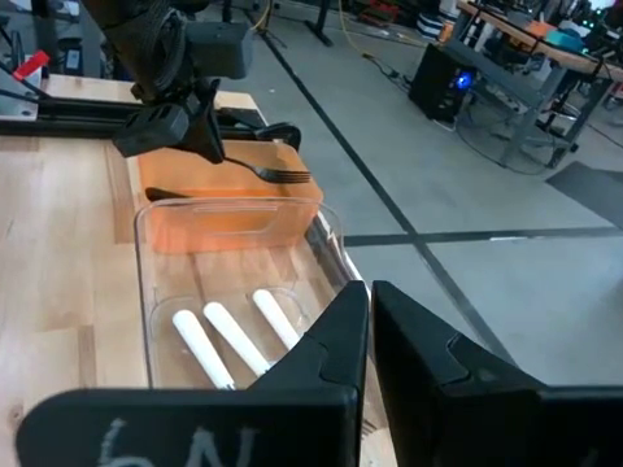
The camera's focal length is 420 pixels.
Guess how far pixel (310, 309) is from the lens. Answer in a sentence.
=> That's 0.43 metres.
Give me the depth of pixel (493, 126). Tell me briefly.
=> Maybe 3.57 metres.
What's the depth to pixel (329, 30)? Answer in a sentence.
=> The depth is 4.87 metres.
Estimate depth: pixel (519, 256). Tell me briefly.
=> 2.22 metres or so.
what is distance of pixel (51, 117) to the camera
Answer in a sentence.
=> The camera is 0.55 metres from pixel (51, 117).
Identify whichever of pixel (537, 240) and pixel (279, 47) lies farther from the camera. Answer in a sentence.
=> I think pixel (279, 47).
Find the real distance, not the image one, between pixel (51, 117) and pixel (537, 240). Tell me briefly.
=> Straight line: 2.50 metres.
